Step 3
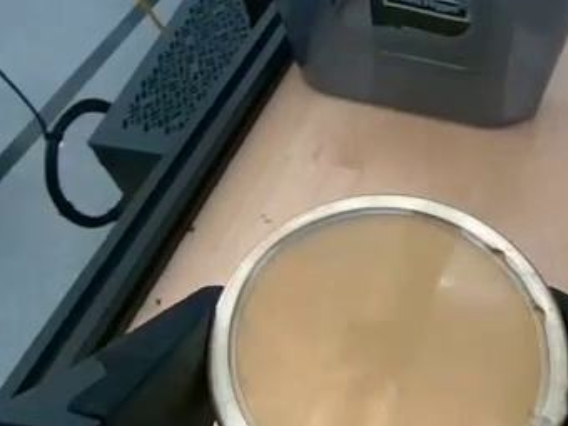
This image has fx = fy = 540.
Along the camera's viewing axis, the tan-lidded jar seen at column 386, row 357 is 3.4 inches out.
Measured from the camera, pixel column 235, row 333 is 3.6 inches away.
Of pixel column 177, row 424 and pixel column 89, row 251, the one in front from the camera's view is pixel column 177, row 424.
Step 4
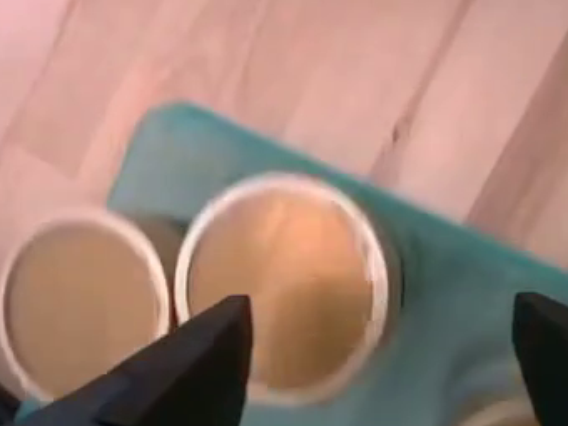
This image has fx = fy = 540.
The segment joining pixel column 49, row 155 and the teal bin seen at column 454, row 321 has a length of 9.0 inches.
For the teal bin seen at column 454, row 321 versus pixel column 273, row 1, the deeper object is pixel column 273, row 1.
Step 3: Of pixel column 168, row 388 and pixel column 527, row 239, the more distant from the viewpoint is pixel column 527, row 239.
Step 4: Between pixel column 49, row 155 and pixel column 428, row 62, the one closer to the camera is pixel column 428, row 62.
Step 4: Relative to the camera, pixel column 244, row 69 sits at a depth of 10.7 inches.
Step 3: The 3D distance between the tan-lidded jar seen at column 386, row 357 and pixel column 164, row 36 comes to 31.0 inches.
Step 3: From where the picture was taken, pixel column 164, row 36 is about 31.4 inches away.
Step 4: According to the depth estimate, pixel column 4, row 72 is 12.4 inches from the camera.
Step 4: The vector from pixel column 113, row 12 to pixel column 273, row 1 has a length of 3.5 inches.
